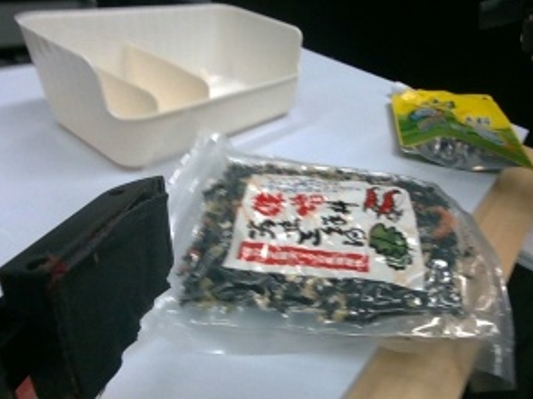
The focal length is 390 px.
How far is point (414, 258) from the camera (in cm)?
24.2
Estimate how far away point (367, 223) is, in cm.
26.2
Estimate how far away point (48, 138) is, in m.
0.34
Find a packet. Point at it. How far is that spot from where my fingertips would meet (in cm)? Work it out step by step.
Where the fingertips would meet: pixel (354, 204), depth ≈ 11.2 cm
Packet: pixel (454, 126), depth ≈ 42.2 cm
Forward = object depth - fingertip depth = 42.2 - 11.2 = 31.0 cm
Right of the fingertips ≈ 13.7 cm
Down from the fingertips ≈ -6.6 cm
Straight-line distance = √(forward² + right² + down²) = √(31.0² + 13.7² + (-6.6)²) = 34.5 cm
